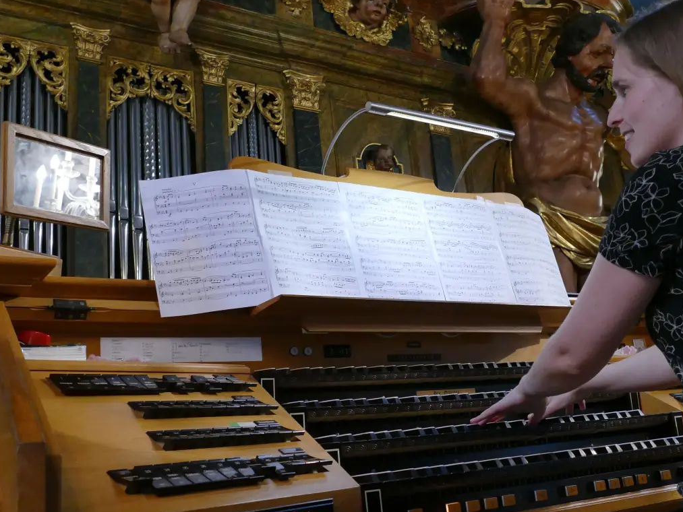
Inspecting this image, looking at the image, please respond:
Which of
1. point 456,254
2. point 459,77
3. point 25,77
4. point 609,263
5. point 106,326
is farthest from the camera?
point 459,77

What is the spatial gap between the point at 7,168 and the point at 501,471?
172 cm

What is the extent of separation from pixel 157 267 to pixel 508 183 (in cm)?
342

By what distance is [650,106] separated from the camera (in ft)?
4.23

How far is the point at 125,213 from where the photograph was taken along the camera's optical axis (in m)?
4.00

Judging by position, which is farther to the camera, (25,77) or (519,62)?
(519,62)

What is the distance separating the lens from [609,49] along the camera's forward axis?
5178 mm

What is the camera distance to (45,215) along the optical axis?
2.42 metres

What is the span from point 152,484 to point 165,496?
0.03 metres

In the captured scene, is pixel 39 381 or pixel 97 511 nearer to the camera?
pixel 97 511

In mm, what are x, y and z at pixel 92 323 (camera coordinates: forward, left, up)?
(2198, 726, -198)

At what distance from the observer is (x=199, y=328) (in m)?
2.31

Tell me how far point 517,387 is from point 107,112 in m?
3.37

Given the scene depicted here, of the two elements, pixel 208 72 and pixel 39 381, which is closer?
pixel 39 381

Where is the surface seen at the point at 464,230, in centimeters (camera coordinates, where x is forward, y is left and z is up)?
(285, -48, 10)

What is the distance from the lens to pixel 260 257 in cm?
229

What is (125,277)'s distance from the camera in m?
3.91

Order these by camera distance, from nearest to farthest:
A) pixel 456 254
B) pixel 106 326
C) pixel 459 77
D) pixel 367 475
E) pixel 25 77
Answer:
pixel 367 475 < pixel 106 326 < pixel 456 254 < pixel 25 77 < pixel 459 77

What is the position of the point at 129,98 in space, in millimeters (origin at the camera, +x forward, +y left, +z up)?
(4287, 1209, 899)

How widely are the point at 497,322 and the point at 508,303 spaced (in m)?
0.13

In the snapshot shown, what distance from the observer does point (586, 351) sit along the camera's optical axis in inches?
48.7

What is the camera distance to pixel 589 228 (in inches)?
183

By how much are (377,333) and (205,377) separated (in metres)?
0.72
